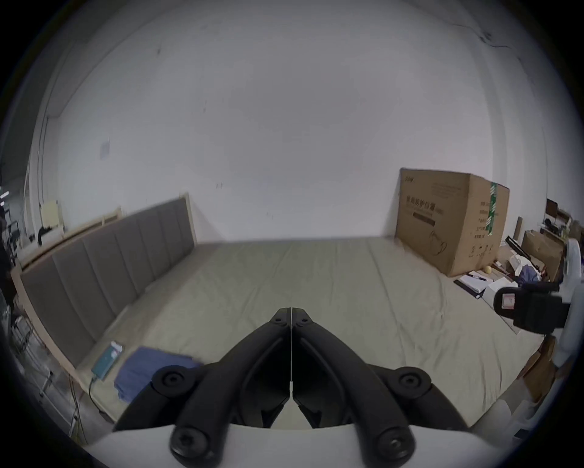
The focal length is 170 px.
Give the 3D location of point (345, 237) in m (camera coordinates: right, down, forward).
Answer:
(0.371, 0.019, 1.164)

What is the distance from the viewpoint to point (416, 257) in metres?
0.821

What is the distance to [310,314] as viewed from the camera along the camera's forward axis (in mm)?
520

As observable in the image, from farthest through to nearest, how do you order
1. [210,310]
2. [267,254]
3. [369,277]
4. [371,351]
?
1. [267,254]
2. [369,277]
3. [210,310]
4. [371,351]

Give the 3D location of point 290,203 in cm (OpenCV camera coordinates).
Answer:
(-0.9, -20.0, 110.8)

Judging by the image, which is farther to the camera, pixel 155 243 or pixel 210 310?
pixel 155 243

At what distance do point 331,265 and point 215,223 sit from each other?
2.759 feet

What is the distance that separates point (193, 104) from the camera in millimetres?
858

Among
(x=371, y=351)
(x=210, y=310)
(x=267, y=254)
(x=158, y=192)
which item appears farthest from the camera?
(x=158, y=192)

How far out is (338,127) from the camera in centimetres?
93.2

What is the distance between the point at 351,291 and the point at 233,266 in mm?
581

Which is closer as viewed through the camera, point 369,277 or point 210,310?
point 210,310

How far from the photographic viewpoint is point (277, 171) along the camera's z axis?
1041mm

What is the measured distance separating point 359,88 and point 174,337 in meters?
1.582

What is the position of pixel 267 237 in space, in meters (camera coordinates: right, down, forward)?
(-0.169, 0.021, 1.185)

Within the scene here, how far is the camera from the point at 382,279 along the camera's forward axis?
2.189 feet

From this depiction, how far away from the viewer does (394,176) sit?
102.6 cm

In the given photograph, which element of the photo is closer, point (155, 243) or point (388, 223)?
point (155, 243)

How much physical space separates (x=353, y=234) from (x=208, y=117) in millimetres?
1299

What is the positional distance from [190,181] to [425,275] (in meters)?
1.518

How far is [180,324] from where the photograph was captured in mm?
453

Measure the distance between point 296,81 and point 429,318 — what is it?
139.5 cm

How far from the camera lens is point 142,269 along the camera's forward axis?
0.613 meters
